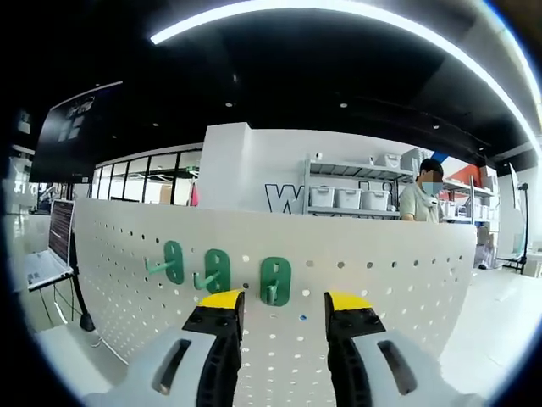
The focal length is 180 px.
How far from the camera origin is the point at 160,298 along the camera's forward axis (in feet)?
0.496

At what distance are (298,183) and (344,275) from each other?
2555mm

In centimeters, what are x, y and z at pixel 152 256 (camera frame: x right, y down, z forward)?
(-14.0, 5.2, 15.4)

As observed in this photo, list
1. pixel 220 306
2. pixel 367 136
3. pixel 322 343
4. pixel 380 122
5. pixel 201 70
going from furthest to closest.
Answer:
pixel 367 136
pixel 380 122
pixel 201 70
pixel 322 343
pixel 220 306

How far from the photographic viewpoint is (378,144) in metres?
2.523

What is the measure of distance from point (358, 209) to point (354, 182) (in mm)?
709

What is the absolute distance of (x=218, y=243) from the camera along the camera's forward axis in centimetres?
14.5

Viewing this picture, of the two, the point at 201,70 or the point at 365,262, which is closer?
the point at 365,262

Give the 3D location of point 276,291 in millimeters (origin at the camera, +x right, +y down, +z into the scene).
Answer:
(-3, 68, 138)

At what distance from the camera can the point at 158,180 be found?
3510mm

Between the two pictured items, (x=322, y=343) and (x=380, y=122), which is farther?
(x=380, y=122)

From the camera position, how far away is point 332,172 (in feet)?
8.020

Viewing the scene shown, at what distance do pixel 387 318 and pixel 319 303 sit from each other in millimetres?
75

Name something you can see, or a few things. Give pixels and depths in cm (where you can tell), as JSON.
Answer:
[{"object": "long curved ceiling light", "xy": [340, 7]}, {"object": "laptop", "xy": [46, 254]}, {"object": "white pegboard", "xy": [356, 280], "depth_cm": 13.3}, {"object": "person", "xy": [421, 200]}]

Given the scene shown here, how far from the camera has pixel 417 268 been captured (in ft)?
0.415

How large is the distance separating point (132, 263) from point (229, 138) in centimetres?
279.9

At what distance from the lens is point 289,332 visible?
0.446 feet

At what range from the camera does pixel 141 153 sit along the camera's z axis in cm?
350.2
